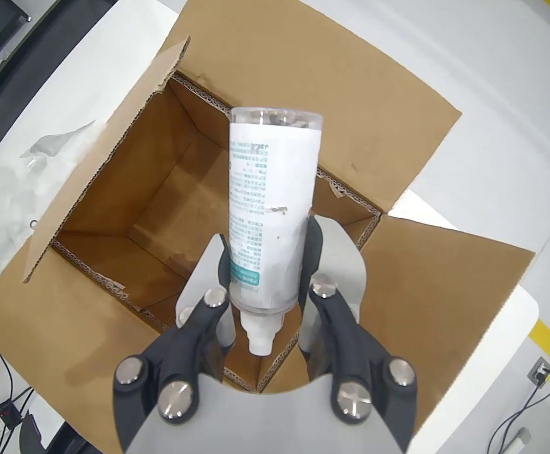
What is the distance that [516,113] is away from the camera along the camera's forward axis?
3.467 ft

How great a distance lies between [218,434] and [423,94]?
29.5 centimetres

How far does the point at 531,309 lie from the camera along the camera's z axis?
15.35 inches

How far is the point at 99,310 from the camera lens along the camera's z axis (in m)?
0.233

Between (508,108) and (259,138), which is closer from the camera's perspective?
(259,138)

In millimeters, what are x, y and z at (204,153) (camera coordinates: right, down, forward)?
(-122, -121, 405)

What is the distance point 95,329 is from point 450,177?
1.301 m

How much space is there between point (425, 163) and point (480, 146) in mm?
1192

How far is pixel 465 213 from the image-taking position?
1034 millimetres

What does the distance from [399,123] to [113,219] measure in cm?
38.6

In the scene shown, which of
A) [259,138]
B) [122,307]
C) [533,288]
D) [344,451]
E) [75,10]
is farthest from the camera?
[533,288]

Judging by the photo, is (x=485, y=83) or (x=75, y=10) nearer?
(x=75, y=10)

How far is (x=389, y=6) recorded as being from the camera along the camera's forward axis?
106.6 cm

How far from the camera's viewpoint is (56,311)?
0.230 metres

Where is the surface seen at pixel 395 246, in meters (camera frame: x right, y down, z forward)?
(0.114, 0.021, 0.224)

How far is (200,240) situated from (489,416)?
1.558 metres

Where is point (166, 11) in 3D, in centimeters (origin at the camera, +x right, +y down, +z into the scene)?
(-21.2, -41.8, 43.1)

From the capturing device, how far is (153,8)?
0.432 metres

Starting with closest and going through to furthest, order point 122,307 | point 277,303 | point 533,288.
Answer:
point 277,303
point 122,307
point 533,288

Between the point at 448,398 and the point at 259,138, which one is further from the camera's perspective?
the point at 448,398

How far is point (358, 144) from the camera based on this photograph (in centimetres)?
23.5

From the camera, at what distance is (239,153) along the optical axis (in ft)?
0.316

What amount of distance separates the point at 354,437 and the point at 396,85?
10.89 inches
